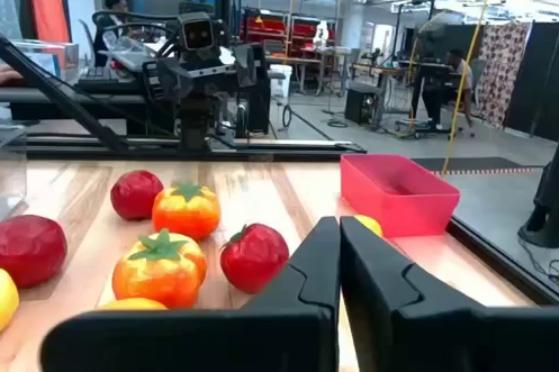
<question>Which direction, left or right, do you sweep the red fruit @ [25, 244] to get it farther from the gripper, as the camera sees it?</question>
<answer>left</answer>
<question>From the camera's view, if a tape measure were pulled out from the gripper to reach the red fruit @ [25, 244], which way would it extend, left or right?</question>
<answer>left</answer>
